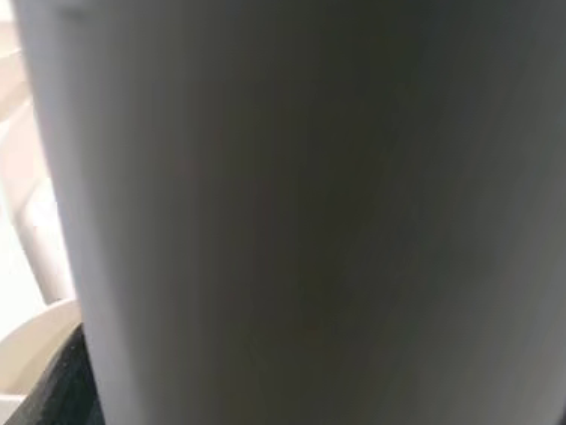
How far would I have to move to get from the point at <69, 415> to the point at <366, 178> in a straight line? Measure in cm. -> 3.7 cm
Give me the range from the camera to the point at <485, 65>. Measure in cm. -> 4.4 cm
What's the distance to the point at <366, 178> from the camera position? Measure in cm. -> 4.7 cm
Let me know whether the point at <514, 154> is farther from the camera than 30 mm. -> yes
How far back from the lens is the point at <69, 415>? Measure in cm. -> 5.8 cm
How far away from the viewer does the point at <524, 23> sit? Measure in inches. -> 1.7 in
